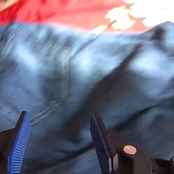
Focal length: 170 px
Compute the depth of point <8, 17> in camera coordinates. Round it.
Approximately 31 cm

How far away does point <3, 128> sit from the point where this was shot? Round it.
Approximately 16 cm

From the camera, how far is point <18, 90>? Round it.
Approximately 18 cm

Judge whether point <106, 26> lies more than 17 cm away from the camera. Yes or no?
Yes

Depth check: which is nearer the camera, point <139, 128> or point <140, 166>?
Point <140, 166>

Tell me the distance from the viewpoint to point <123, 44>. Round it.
Approximately 18 cm

